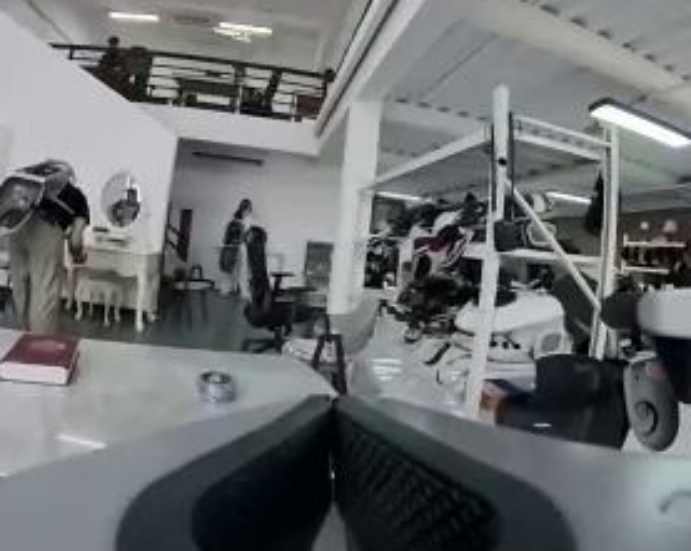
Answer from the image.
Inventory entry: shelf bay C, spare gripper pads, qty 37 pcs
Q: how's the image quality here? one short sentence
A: It's well lit but soft and low-res, with fine detail smeared.
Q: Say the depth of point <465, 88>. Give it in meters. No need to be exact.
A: 3.2
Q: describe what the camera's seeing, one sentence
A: A wide view of a bright workshop-like room with a book and a small round item on a white table, cluttered white shelving on the right, a person with a backpack on the left, and a railed upper level above.
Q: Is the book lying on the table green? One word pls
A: Red
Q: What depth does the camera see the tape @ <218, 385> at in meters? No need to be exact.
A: 0.9
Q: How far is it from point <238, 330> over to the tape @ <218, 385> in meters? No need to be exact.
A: 3.5
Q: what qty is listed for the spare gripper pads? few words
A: 37 pcs
